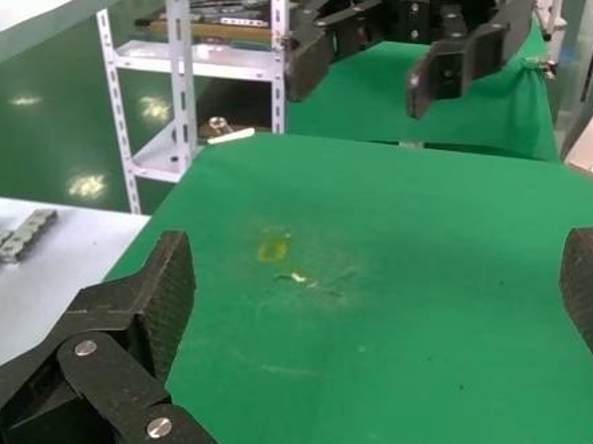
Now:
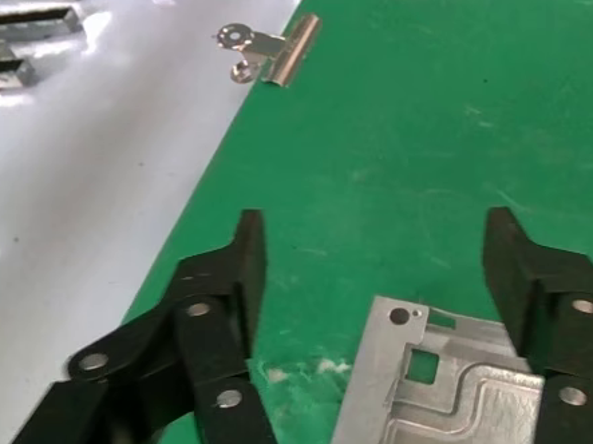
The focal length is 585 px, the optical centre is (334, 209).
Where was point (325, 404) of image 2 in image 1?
out of view
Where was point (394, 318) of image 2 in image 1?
out of view
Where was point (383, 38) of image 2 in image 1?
hidden
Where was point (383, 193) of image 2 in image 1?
out of view
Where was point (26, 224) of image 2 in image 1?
out of view
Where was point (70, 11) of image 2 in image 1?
out of view
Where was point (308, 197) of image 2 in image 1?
out of view
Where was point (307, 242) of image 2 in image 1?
out of view
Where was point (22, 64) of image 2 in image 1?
out of view
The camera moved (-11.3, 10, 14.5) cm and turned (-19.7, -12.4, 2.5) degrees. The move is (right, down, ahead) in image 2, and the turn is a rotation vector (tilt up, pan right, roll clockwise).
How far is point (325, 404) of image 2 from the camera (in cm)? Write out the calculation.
Match in image 1: out of view, so can't triangulate
Depth by eye ≈ 26.5 cm
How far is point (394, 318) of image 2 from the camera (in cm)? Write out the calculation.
Match in image 1: out of view, so can't triangulate
Depth by eye ≈ 28.1 cm
